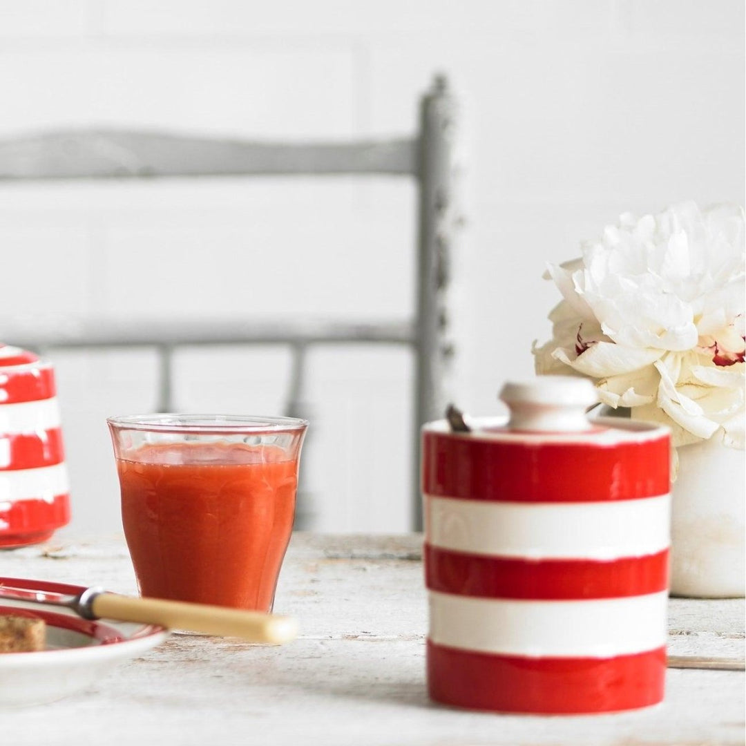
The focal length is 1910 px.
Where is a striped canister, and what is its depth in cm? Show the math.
Position in the image: (547, 555)
Edges: (543, 713), (547, 376)
Size in pixels = sqrt((547 - 543)^2 + (713 - 376)^2) = 337 px
Real size ≈ 11.8 cm
Depth = focal length * real size / size in pixels = 1910 * 11.8 / 337 = 66.9 cm
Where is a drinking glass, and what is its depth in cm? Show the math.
Position in the image: (208, 503)
Edges: (188, 416), (232, 606)
Size in pixels = sqrt((232 - 188)^2 + (606 - 416)^2) = 195 px
Real size ≈ 8.4 cm
Depth = focal length * real size / size in pixels = 1910 * 8.4 / 195 = 82.3 cm
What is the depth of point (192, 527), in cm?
81.1
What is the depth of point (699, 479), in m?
0.882
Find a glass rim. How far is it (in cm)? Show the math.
Position in the image: (206, 423)
Edges: (106, 421), (307, 425)
Size in pixels = sqrt((307 - 106)^2 + (425 - 421)^2) = 201 px
Real size ≈ 8.9 cm
Depth = focal length * real size / size in pixels = 1910 * 8.9 / 201 = 84.6 cm
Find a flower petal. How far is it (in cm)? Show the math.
Position in the image: (607, 360)
Edges: (557, 358), (662, 354)
Size in pixels = sqrt((662 - 557)^2 + (358 - 354)^2) = 105 px
Real size ≈ 4.8 cm
Depth = focal length * real size / size in pixels = 1910 * 4.8 / 105 = 87.3 cm
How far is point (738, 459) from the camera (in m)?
0.879
